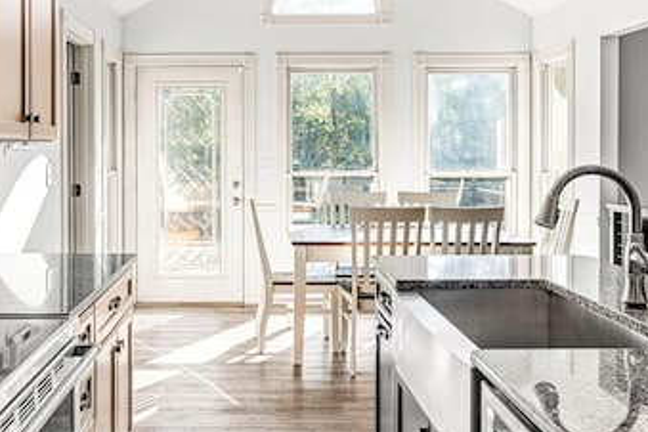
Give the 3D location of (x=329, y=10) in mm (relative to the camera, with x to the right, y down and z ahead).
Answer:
(46, -1682, 6175)

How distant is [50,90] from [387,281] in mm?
1411

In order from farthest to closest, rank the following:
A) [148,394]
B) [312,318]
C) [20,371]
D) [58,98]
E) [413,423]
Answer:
[312,318], [148,394], [58,98], [413,423], [20,371]

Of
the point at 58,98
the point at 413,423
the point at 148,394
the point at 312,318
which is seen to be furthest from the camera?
the point at 312,318

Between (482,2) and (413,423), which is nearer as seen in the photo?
(413,423)

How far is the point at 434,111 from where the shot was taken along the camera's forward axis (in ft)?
20.7

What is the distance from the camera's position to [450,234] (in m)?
4.77

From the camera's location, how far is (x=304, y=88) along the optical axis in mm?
6196

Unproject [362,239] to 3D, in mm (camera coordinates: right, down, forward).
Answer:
(224, 139, 4647)

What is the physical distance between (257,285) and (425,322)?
4217 millimetres

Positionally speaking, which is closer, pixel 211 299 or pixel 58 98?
pixel 58 98

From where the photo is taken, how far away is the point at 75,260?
282 centimetres

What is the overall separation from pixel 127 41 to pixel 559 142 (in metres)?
3.45

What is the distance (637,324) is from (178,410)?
8.26ft

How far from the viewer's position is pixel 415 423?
2.35 meters

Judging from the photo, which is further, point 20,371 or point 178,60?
point 178,60

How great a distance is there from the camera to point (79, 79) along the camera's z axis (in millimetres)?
4865

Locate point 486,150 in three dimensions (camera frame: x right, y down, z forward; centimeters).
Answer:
(132, -55, 635)

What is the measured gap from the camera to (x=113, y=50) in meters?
5.57

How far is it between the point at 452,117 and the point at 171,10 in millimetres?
2453

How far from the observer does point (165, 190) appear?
6.17 m

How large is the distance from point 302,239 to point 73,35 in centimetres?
183

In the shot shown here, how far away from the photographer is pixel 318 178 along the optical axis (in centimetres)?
623
